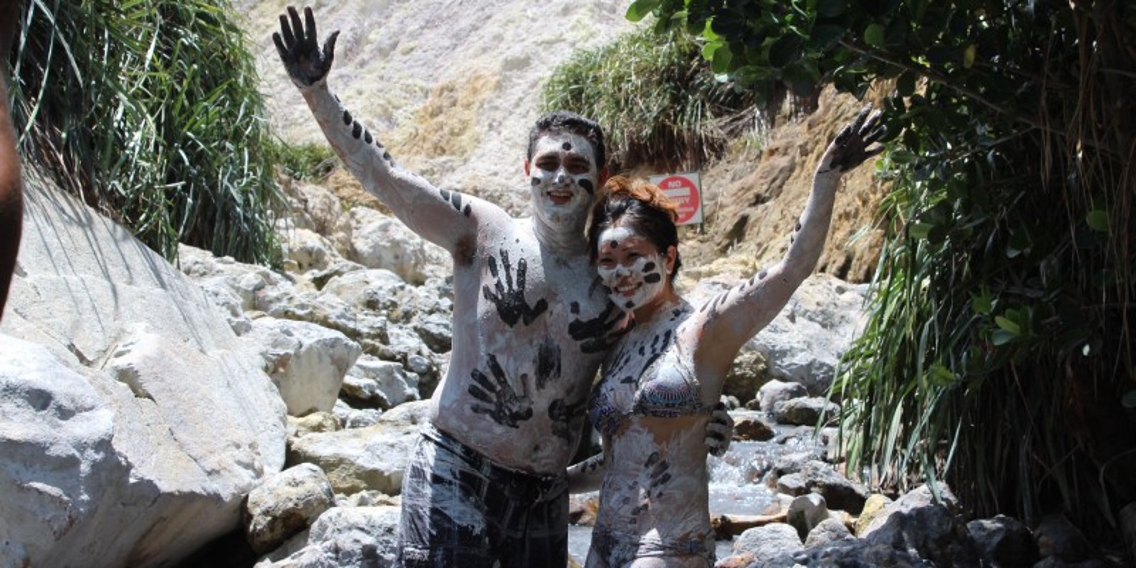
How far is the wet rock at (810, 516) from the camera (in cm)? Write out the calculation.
Opposite edges: (792, 526), (822, 496)
Physical span ≈ 15.2 cm
Apparent span = sqrt((822 - 792)^2 + (526 - 496)^2) = 42 px
Focal length ≈ 1350 px
Distance = focal length * physical span / apparent span = 1350 * 15.2 / 42 = 488.6 cm
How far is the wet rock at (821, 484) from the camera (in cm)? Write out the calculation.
Opposite edges: (781, 476), (864, 504)
Physical span ≈ 33.8 cm
Apparent span = sqrt((864 - 781)^2 + (504 - 476)^2) = 88 px
Distance = focal length * physical span / apparent span = 1350 * 33.8 / 88 = 518.5 cm
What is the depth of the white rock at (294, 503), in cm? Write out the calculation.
Opposite edges: (246, 534), (327, 478)
Physical span ≈ 31.1 cm
Apparent span = sqrt((327 - 246)^2 + (534 - 478)^2) = 98 px
Distance = focal length * physical span / apparent span = 1350 * 31.1 / 98 = 428.4 cm
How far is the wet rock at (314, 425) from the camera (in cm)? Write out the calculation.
Opposite edges: (288, 426), (340, 419)
Physical span ≈ 21.5 cm
Apparent span = sqrt((340 - 288)^2 + (426 - 419)^2) = 52 px
Distance = focal length * physical span / apparent span = 1350 * 21.5 / 52 = 558.2 cm
